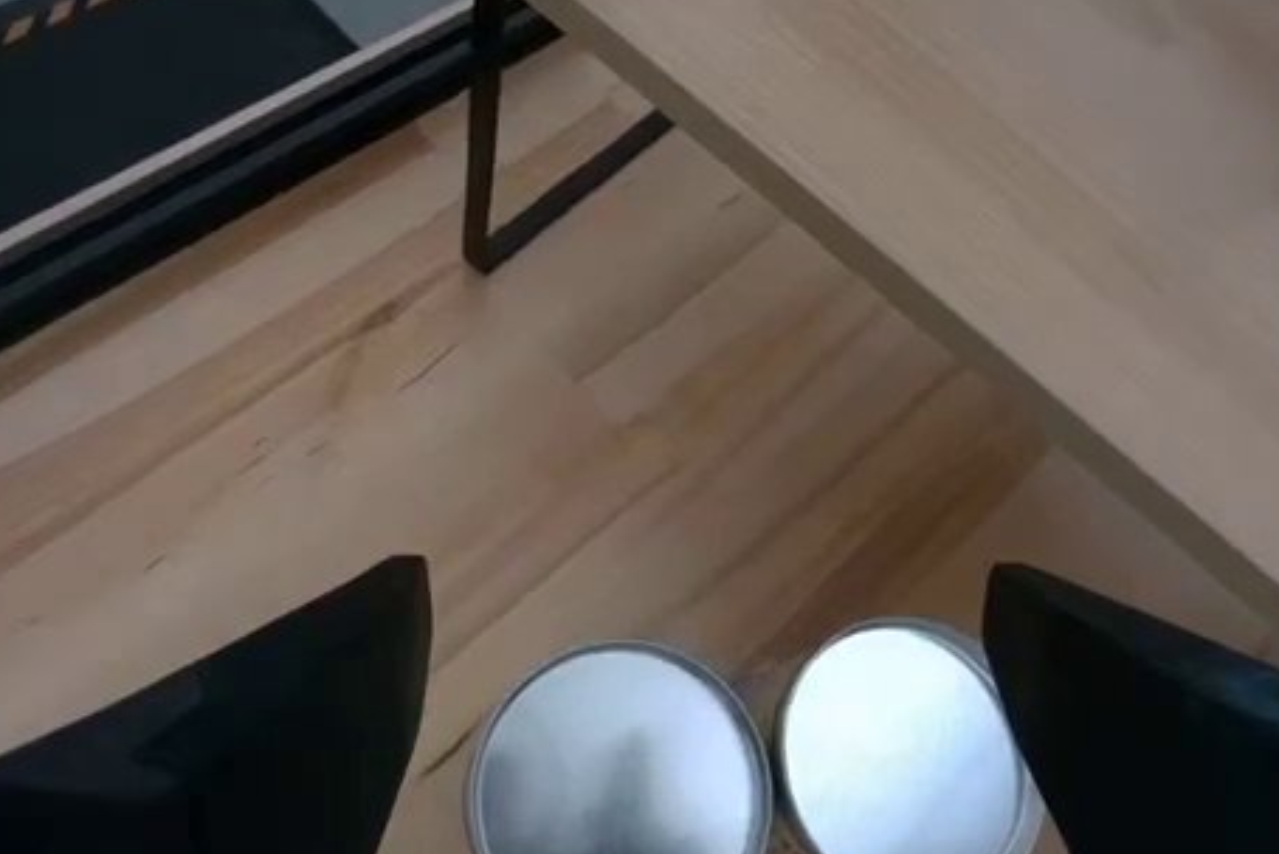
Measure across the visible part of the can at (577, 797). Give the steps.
Real size ~ 6.9 cm
Endpoints: (466, 797), (770, 797)
Apparent size = 770 - 466 = 304 px
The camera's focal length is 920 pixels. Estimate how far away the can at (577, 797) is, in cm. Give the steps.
Distance from the camera = focal length * real size / apparent size = 920 * 6.9 / 304 = 20.9 cm
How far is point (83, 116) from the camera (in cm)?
131.2
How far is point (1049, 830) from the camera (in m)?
0.314
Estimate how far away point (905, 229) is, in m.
0.213
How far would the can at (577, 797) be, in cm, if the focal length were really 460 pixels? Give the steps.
Distance from the camera = focal length * real size / apparent size = 460 * 6.9 / 304 = 10.4 cm
